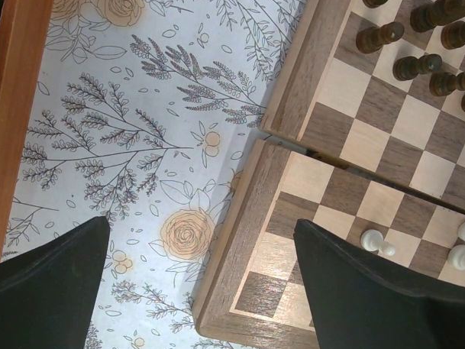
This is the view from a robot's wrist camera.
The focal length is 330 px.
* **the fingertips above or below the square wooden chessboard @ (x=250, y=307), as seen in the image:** Above
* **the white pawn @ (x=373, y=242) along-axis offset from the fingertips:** 3.6 cm
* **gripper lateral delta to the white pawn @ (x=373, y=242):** Right by 12.0 cm
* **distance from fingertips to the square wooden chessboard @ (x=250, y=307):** 11.3 cm
